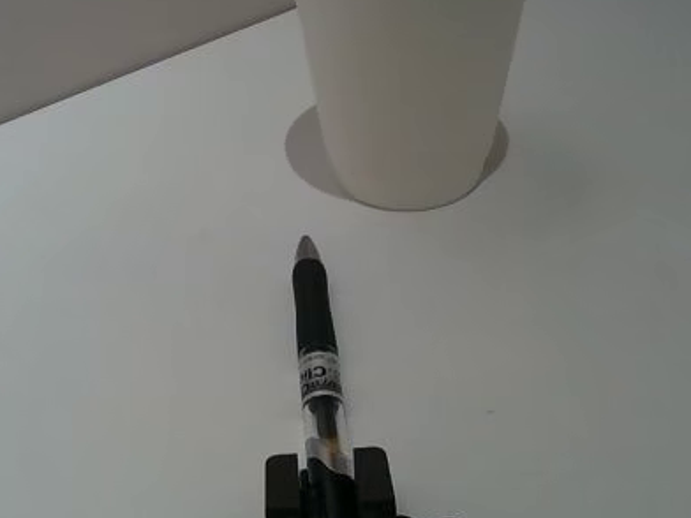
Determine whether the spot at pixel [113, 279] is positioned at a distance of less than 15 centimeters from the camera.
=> no
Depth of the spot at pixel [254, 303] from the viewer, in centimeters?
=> 24.2 centimeters
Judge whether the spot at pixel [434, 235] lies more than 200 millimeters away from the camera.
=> yes
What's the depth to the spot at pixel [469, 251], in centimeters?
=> 25.7 centimeters
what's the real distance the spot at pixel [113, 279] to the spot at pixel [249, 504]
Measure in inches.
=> 4.3 inches
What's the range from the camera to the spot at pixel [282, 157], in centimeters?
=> 30.8 centimeters
